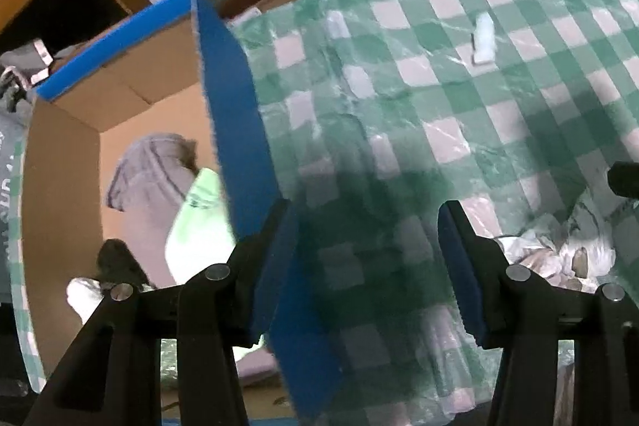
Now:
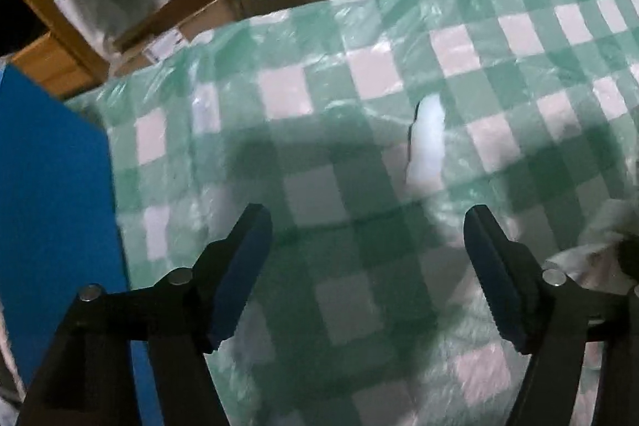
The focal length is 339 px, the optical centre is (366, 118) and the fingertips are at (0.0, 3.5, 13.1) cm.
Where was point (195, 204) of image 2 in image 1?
[335, 81]
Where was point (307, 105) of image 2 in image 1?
[405, 22]
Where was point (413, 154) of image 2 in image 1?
[477, 47]
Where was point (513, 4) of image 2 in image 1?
out of view
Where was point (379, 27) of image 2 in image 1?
out of view
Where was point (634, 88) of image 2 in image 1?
[626, 17]
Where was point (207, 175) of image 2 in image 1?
[345, 62]
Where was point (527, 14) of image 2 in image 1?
out of view
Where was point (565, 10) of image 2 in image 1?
out of view
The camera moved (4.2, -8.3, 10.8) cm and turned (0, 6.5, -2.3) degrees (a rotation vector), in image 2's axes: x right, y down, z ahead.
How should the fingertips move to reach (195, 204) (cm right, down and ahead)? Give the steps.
Match in image 1: (335, 81)
Lens distortion: too large to triangulate
Depth by eye ≈ 17.2 cm
Right of the camera ≈ -9.7 cm
Down from the camera ≈ 4.9 cm
Offset = (right, down, depth) - fingertips = (-9.7, 4.9, 17.2) - (0.0, 3.5, 13.1) = (-9.7, 1.4, 4.1) cm
Would closing now pinch that exact spot? no
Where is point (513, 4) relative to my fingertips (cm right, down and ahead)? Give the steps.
Match in image 1: out of view, so can't triangulate
Depth by eye ≈ 24.0 cm
Right of the camera ≈ 11.7 cm
Down from the camera ≈ -9.1 cm
Offset = (right, down, depth) - fingertips = (11.7, -9.1, 24.0) - (0.0, 3.5, 13.1) = (11.7, -12.6, 10.9) cm
Would closing now pinch that exact spot? no
